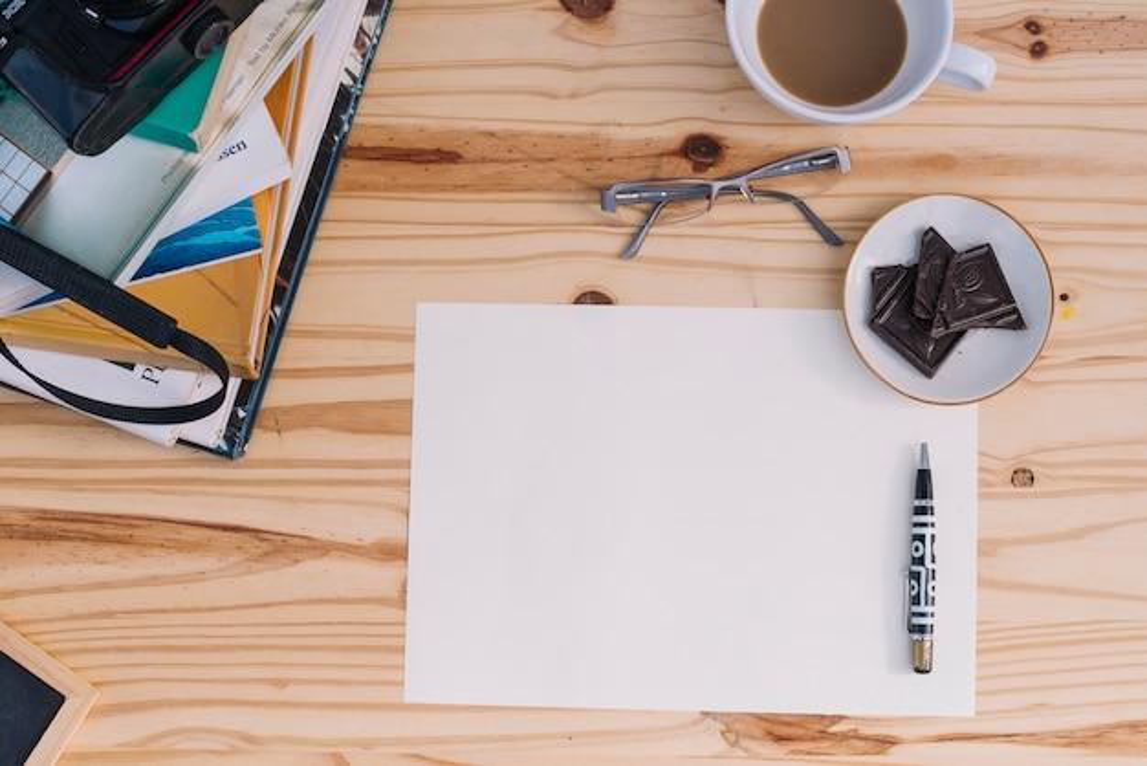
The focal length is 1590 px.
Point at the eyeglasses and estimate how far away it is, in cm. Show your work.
Pixel: (715, 189)
Opposite edges: (603, 209), (851, 167)
Span in pixels = sqrt((851 - 603)**2 + (209 - 167)**2) = 252 px
Real span ~ 13.3 cm
Depth = focal length * real span / span in pixels = 1590 * 13.3 / 252 = 83.9 cm
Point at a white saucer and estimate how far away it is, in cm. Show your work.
Pixel: (975, 347)
Opposite edges: (913, 200), (994, 393)
Span in pixels = sqrt((994 - 913)**2 + (393 - 200)**2) = 209 px
Real span ~ 10.9 cm
Depth = focal length * real span / span in pixels = 1590 * 10.9 / 209 = 82.9 cm
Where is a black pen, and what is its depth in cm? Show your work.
Pixel: (922, 569)
Opposite edges: (922, 671), (924, 444)
Span in pixels = sqrt((924 - 922)**2 + (671 - 444)**2) = 227 px
Real span ~ 12.0 cm
Depth = focal length * real span / span in pixels = 1590 * 12.0 / 227 = 84.1 cm
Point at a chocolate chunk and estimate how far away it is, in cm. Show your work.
Pixel: (909, 325)
Opposite edges: (874, 275), (937, 369)
Span in pixels = sqrt((937 - 874)**2 + (369 - 275)**2) = 113 px
Real span ~ 5.8 cm
Depth = focal length * real span / span in pixels = 1590 * 5.8 / 113 = 81.6 cm
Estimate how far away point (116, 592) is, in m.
0.864
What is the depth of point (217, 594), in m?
0.861
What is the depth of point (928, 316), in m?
0.817
